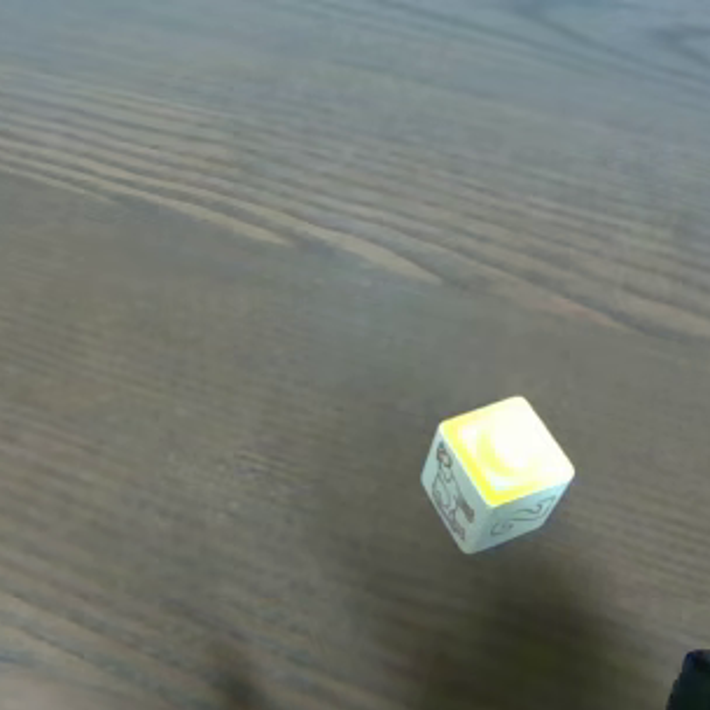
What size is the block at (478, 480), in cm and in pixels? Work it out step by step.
Actual size: about 4.0 cm
Edges: (433, 503), (556, 441)
Size in pixels = sqrt((556 - 433)^2 + (503 - 441)^2) = 138 px
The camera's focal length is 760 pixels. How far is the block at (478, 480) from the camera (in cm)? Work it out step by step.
Depth = focal length * actual size / size in pixels = 760 * 4.0 / 138 = 22.0 cm
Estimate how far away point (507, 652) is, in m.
0.21
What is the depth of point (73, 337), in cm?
26.3
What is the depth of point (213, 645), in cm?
20.4
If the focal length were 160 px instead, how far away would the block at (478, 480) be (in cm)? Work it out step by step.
Depth = focal length * actual size / size in pixels = 160 * 4.0 / 138 = 4.6 cm
